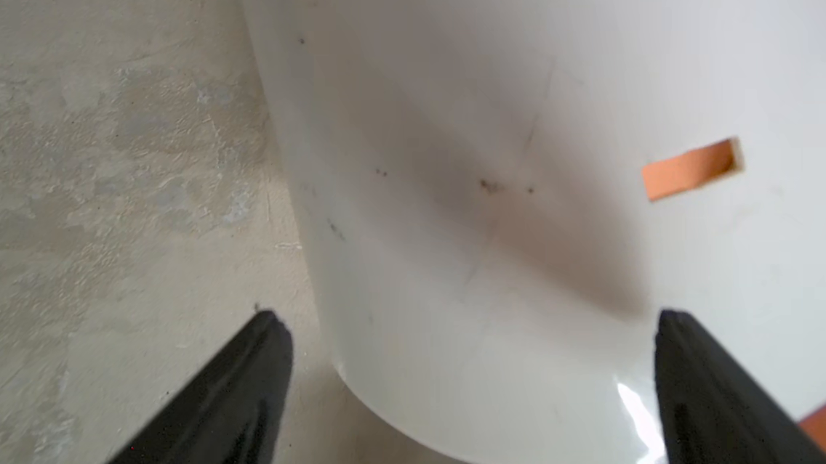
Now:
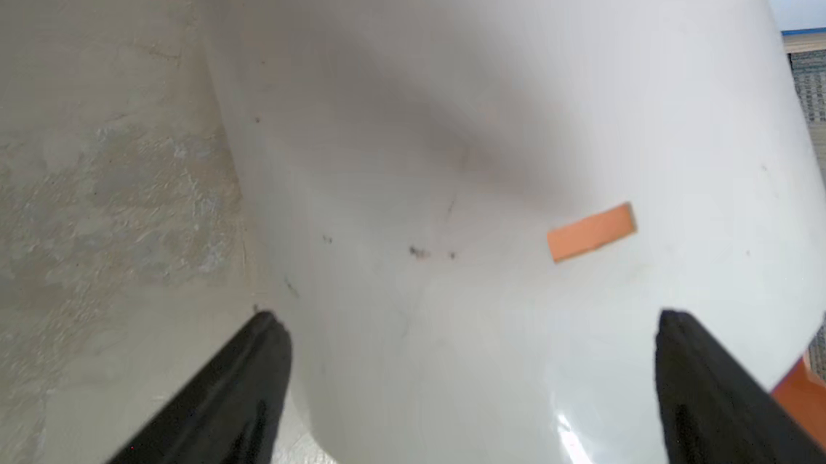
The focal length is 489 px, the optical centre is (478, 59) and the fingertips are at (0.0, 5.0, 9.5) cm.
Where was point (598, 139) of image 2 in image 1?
[698, 65]
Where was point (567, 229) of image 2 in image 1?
[665, 164]
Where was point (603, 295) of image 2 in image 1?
[701, 242]
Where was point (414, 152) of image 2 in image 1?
[487, 74]
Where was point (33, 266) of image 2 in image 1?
[54, 207]
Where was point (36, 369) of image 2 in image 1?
[58, 312]
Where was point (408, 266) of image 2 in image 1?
[477, 202]
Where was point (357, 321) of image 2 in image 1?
[414, 265]
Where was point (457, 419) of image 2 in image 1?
[525, 375]
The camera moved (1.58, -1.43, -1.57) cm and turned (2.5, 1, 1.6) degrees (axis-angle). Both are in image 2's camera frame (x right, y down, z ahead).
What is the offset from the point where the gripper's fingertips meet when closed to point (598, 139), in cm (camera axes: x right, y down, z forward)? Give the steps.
Same point in image 1: (698, 65)
Lens distortion: small
Without the rotation = (698, 65) rotated by (-2.5, -1, -1.6) degrees = (688, 80)
Shift in x = 688 − 598 = 90 px
Pixels from centre = 688 − 478 = 210 px
Depth = (focal length × move right − pixels from centre × move ahead) ÷ shift = (489 × 1.58 − 210 × (-1.57)) ÷ 90 = (772.62 − (-329.7)) ÷ 90 = 1102.32 ÷ 90 = 12.2 cm
Right of the camera = (x − centre x) × depth ÷ focal length = (598 − 478) × 12.2 ÷ 489 = 3.0 cm
Down from the camera = (y − centre y) × depth ÷ focal length = (139 − 59) × 12.2 ÷ 489 = 2.0 cm
Offset = (right, down, depth) − fingertips = (3.0, 2.0, 12.2) − (0.0, 5.0, 9.5) = (3.0, -3.0, 2.7) cm
If I closed now, would that point be between the fingertips? no
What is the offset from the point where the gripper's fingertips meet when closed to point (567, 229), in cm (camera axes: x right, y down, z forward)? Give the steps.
Same point in image 1: (665, 164)
Lens distortion: small
Without the rotation = (665, 164) rotated by (-2.5, -1, -1.6) degrees = (660, 181)
Shift in x = 660 − 567 = 93 px
Pixels from centre = 660 − 478 = 182 px
Depth = (focal length × move right − pixels from centre × move ahead) ÷ shift = (489 × 1.58 − 182 × (-1.57)) ÷ 93 = (772.62 − (-285.74)) ÷ 93 = 1058.36 ÷ 93 = 11.4 cm
Right of the camera ≈ 2.1 cm
Down from the camera ≈ 3.7 cm
Offset = (right, down, depth) − fingertips = (2.1, 3.7, 11.4) − (0.0, 5.0, 9.5) = (2.1, -1.3, 1.9) cm
If I closed now, would that point be between the fingertips? no
